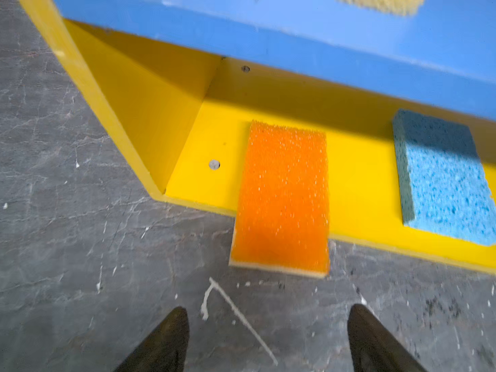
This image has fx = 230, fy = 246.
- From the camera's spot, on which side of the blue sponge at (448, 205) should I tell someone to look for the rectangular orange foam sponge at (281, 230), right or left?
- left
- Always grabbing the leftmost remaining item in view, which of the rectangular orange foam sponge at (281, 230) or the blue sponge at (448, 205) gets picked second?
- the blue sponge
